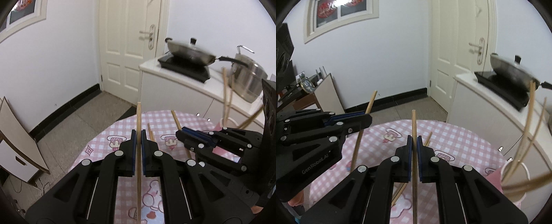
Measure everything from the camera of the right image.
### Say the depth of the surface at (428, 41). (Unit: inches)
49.2 in

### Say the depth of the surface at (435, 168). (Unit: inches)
2.8 in

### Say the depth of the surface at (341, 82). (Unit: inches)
44.6 in

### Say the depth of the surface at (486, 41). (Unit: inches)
21.9 in

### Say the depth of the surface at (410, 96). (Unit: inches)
67.4 in

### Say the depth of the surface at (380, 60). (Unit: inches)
47.4 in

